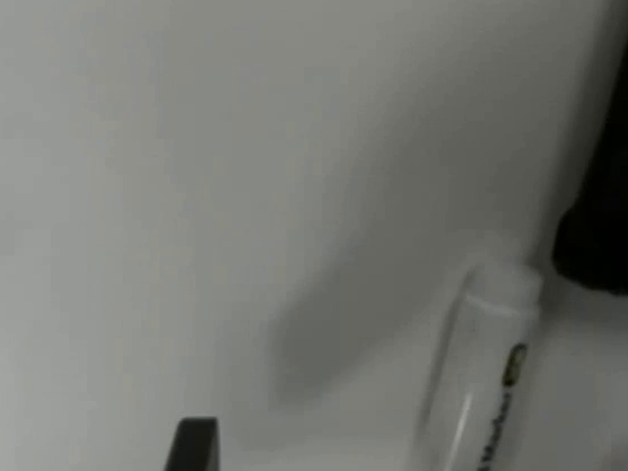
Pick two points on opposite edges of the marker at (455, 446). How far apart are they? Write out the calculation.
Real size ≈ 1.8 cm
Endpoints: (414, 435), (496, 457)
Size in the image = √((496 − 414)² + (457 − 435)²) = 85 px
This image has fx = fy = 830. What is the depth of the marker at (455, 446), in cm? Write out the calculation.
Depth = focal length × real size ÷ size in the image = 830 × 1.8 ÷ 85 = 17.6 cm
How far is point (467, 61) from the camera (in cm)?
15.0
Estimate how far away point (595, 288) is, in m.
0.150
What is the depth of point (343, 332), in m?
0.171
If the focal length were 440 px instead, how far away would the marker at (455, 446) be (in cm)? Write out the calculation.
Depth = focal length × real size ÷ size in the image = 440 × 1.8 ÷ 85 = 9.3 cm
